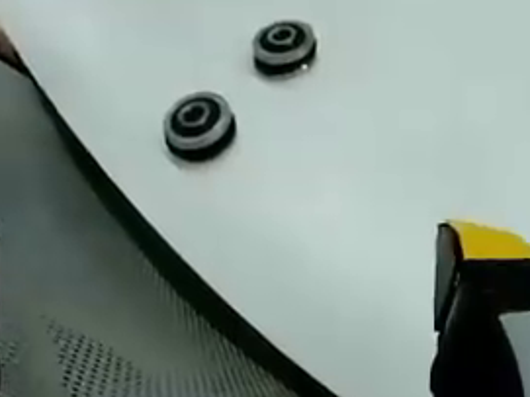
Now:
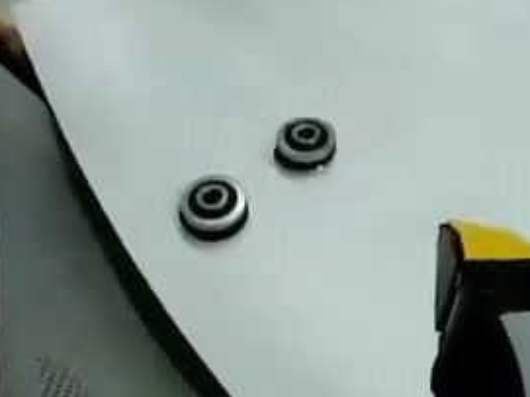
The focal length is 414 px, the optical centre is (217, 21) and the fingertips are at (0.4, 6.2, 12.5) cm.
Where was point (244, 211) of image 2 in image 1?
[230, 124]
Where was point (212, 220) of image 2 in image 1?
[196, 137]
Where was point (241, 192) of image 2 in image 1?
[224, 105]
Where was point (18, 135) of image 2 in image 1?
[12, 123]
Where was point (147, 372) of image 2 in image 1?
[169, 326]
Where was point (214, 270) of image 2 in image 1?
[206, 192]
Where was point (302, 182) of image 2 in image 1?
[285, 85]
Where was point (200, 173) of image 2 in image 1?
[180, 94]
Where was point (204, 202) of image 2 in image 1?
[186, 121]
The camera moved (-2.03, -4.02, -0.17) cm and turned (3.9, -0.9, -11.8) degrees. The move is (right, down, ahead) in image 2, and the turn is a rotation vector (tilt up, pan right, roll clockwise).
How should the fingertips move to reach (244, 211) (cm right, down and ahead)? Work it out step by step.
Match in image 1: (230, 124)
Lens distortion: too large to triangulate
Depth by eye ≈ 23.3 cm
Right of the camera ≈ 1.6 cm
Down from the camera ≈ 11.6 cm
From the fingertips = (right, down, depth) - fingertips = (1.6, 11.6, 23.3) - (0.4, 6.2, 12.5) = (1.2, 5.4, 10.8) cm
Would closing now pinch that exact spot? no
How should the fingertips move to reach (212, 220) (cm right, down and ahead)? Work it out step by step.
Match in image 1: (196, 137)
Lens distortion: too large to triangulate
Depth by eye ≈ 22.8 cm
Right of the camera ≈ -0.3 cm
Down from the camera ≈ 11.9 cm
From the fingertips = (right, down, depth) - fingertips = (-0.3, 11.9, 22.8) - (0.4, 6.2, 12.5) = (-0.7, 5.7, 10.3) cm
Would closing now pinch that exact spot? no
